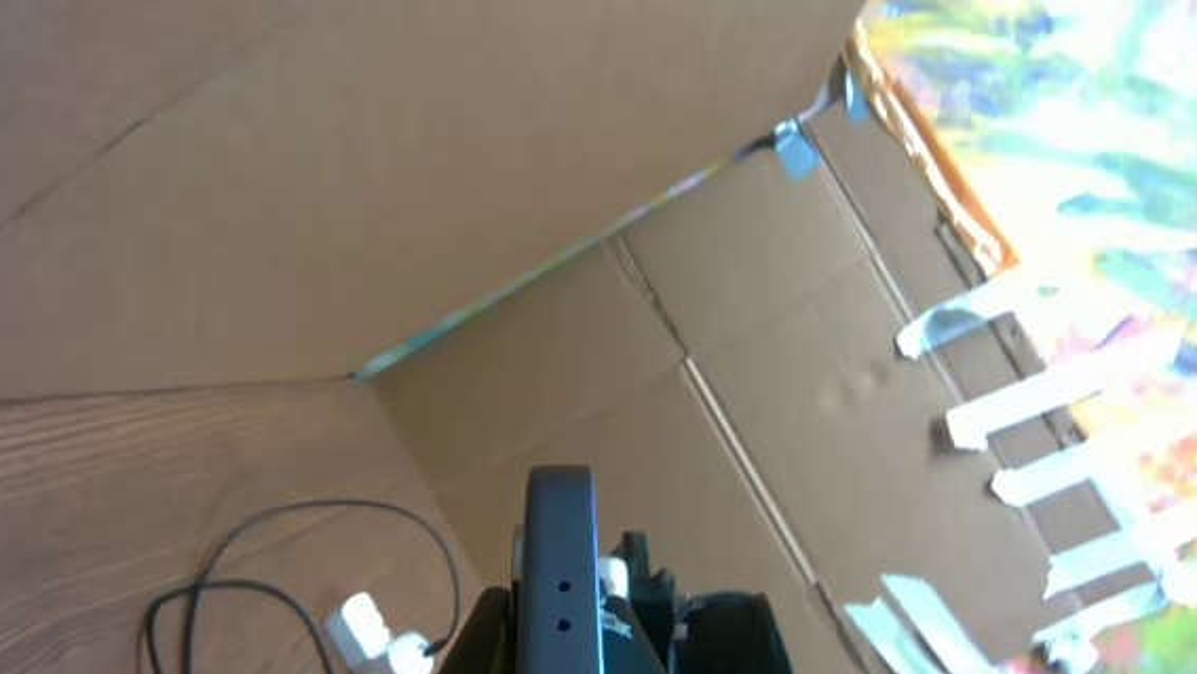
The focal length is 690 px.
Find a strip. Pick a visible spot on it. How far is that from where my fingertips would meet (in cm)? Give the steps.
Where the fingertips would meet: pixel (560, 624), depth ≈ 9.5 cm
Strip: pixel (1136, 356), depth ≈ 91.4 cm
Forward = object depth − fingertip depth = 91.4 − 9.5 = 81.9 cm
Right of the fingertips ≈ 76.7 cm
Down from the fingertips ≈ -6.8 cm
Straight-line distance = √(forward² + right² + down²) = √(81.9² + 76.7² + (-6.8)²) = 112.4 cm
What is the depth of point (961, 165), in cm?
93.9
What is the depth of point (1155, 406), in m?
0.91
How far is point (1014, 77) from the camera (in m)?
0.93
